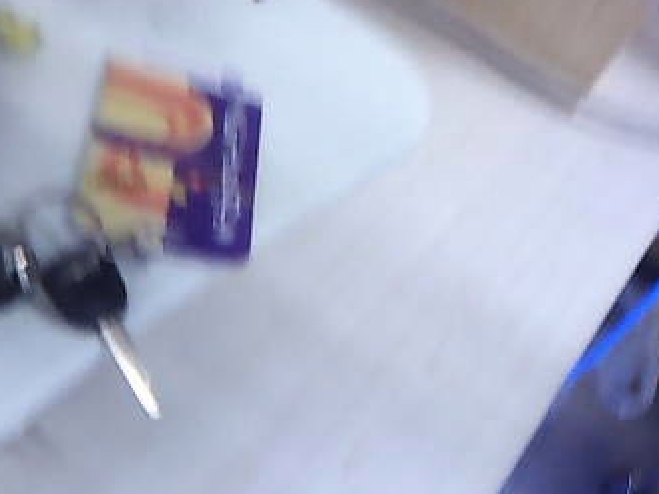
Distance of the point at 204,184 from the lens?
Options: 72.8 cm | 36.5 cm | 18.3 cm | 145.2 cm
36.5 cm
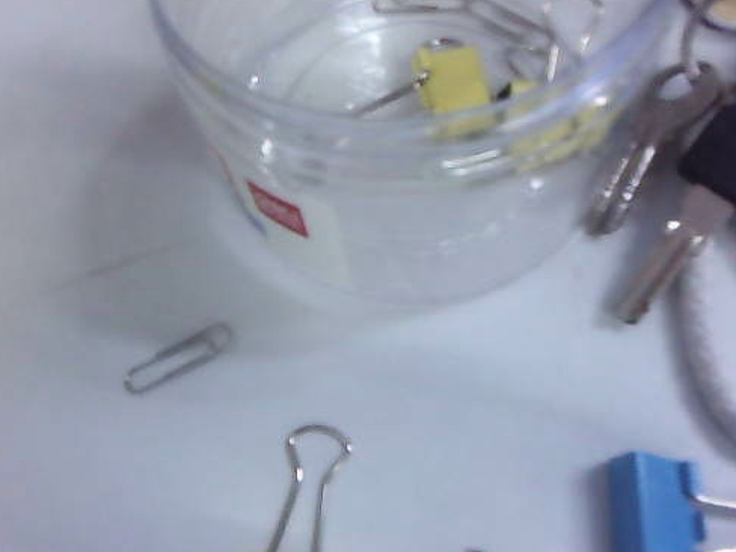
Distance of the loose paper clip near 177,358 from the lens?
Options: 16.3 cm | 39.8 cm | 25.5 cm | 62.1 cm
16.3 cm
